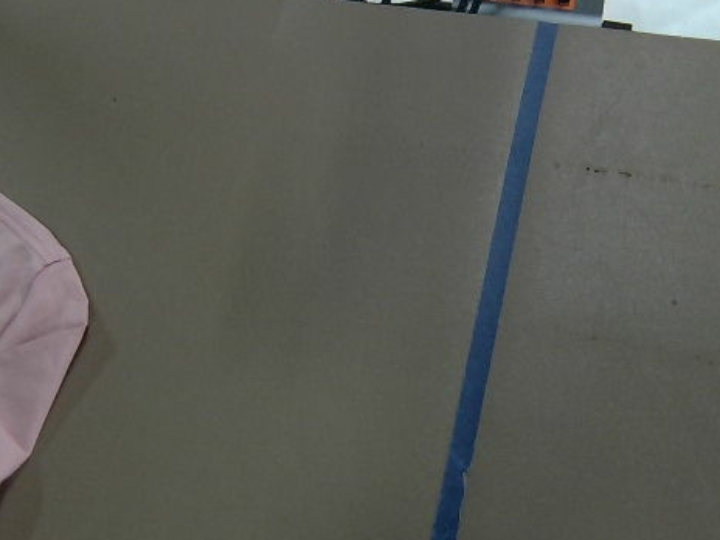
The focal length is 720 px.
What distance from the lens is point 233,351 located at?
330 millimetres

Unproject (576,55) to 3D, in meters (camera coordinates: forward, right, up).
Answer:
(0.356, 0.107, 0.107)

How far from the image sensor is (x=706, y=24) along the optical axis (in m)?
0.464

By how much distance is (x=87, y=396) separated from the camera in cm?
33.2

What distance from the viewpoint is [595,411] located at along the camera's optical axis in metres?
0.302

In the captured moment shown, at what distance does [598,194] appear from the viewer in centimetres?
33.2

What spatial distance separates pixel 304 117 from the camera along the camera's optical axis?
1.196 ft

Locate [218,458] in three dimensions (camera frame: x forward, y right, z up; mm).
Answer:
(315, -62, -83)

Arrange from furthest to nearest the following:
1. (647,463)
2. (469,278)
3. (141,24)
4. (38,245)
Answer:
(141,24) > (38,245) > (469,278) > (647,463)

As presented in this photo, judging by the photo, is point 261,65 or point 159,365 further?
point 261,65

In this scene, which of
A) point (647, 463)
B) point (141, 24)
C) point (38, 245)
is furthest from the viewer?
point (141, 24)

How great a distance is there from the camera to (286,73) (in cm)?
37.4

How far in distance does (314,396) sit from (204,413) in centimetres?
5.1

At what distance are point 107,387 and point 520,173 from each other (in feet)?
0.714

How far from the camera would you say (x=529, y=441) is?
0.988 ft

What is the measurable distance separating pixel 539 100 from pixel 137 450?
0.251m

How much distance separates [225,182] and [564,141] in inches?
6.53

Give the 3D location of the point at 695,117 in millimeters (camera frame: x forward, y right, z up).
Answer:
(338, 158, 72)

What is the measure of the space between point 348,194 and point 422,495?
0.143 m

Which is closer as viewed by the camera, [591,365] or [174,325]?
[591,365]

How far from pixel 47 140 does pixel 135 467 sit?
18.2 centimetres

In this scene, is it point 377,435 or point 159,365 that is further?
point 159,365

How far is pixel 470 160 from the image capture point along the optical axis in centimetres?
34.6
